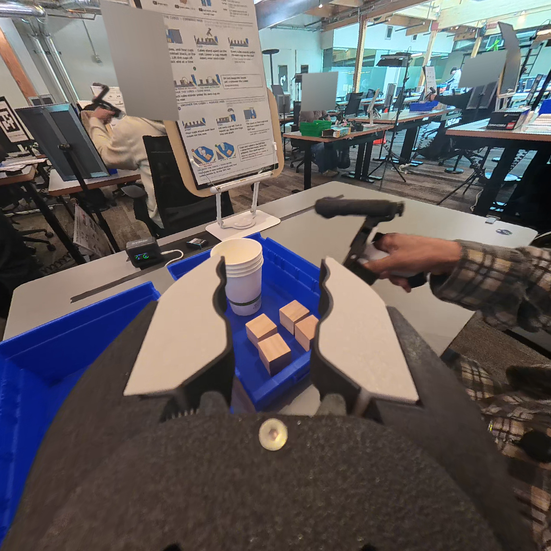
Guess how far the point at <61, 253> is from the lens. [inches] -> 88.2in
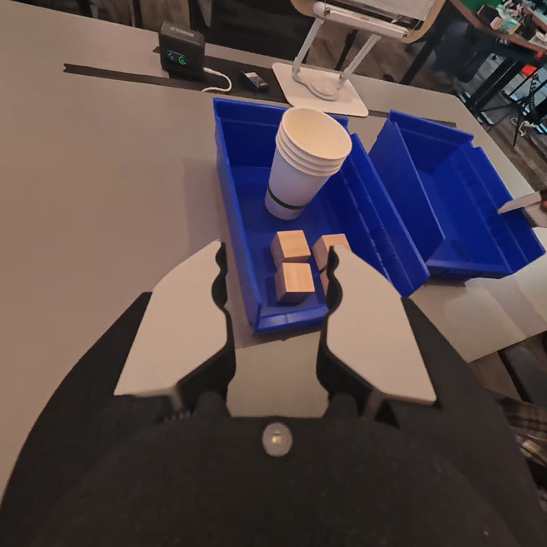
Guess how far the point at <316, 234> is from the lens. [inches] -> 15.9in
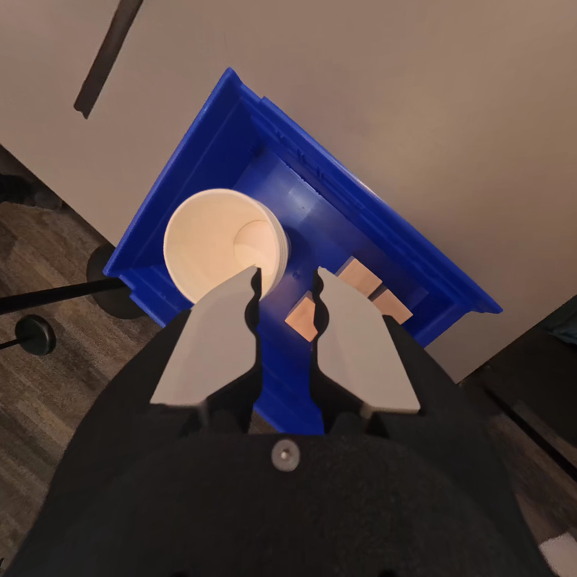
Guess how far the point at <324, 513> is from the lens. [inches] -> 1.6in
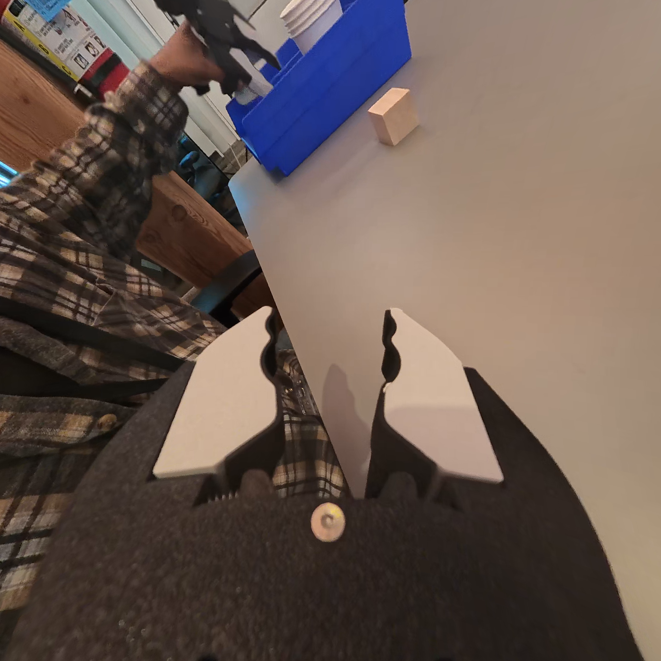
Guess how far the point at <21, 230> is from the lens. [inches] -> 10.9in
